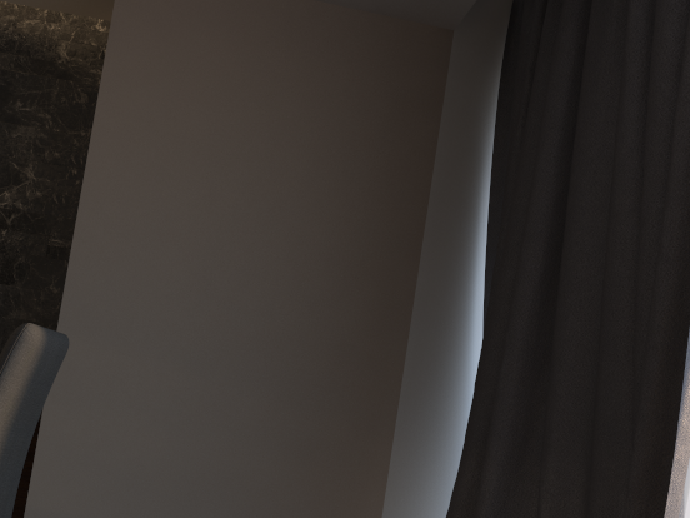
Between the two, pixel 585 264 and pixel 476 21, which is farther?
pixel 476 21

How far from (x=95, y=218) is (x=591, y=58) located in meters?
1.97

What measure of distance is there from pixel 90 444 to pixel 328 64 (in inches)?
68.9

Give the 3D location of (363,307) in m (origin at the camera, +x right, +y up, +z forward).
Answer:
(0.07, -0.19, 4.36)

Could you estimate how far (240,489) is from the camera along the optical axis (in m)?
4.21

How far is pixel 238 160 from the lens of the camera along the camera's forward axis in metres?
4.35

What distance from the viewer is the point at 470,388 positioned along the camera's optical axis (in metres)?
4.38

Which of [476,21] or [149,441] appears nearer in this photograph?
[149,441]

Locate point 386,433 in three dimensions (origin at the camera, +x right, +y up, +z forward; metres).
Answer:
(0.17, -0.69, 4.31)

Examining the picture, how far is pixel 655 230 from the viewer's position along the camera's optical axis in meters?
2.80

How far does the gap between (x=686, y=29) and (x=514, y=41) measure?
1750mm

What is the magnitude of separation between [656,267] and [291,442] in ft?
6.52

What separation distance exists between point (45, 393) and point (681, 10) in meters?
1.85

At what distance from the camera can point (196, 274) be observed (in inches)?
169

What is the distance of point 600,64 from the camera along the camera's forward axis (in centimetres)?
336

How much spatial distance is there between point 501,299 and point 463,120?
3.44 feet

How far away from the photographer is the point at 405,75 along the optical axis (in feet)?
14.7

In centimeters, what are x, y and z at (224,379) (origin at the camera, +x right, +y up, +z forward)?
(-46, -47, 425)

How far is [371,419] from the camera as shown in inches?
170

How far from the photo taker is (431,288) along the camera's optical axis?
14.5 ft

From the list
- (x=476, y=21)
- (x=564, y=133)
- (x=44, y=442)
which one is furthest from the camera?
(x=476, y=21)

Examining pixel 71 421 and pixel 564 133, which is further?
pixel 71 421

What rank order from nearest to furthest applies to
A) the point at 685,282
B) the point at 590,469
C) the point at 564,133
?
1. the point at 685,282
2. the point at 590,469
3. the point at 564,133
